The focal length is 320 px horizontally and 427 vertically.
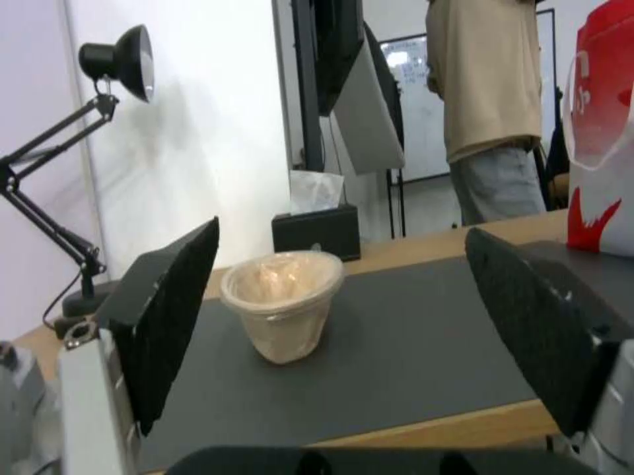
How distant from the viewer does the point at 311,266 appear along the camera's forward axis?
470 mm

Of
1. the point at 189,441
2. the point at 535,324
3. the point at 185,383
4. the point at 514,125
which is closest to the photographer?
the point at 535,324

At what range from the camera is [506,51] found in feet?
3.74

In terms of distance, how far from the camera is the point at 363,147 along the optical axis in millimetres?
2147

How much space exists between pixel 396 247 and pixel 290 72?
230.7 centimetres

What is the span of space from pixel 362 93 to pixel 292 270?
1652 mm

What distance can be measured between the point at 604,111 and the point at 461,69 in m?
0.85

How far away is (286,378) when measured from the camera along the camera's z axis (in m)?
0.34

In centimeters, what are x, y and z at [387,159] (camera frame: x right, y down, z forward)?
(44.0, -36.8, 201.0)

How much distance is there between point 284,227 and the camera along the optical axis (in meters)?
0.73

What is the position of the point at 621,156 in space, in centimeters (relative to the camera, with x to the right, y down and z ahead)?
(42.9, -8.5, 44.6)

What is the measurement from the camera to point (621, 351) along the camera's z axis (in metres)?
0.07

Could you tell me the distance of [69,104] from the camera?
2.738 feet

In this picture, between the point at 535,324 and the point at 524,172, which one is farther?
the point at 524,172

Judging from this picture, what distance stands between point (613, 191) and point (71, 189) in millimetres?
1168

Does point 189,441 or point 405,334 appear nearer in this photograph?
point 189,441

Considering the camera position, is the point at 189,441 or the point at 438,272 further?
the point at 438,272

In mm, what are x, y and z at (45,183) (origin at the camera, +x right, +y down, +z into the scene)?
(-725, -108, 838)

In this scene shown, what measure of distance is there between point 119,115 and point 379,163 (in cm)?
155.4

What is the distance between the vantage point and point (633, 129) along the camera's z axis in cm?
40.6

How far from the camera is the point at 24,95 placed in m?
0.82

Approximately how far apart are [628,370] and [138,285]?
12.4cm

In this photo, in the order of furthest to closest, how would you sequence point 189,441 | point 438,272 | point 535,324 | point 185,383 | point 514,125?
point 514,125, point 438,272, point 185,383, point 189,441, point 535,324
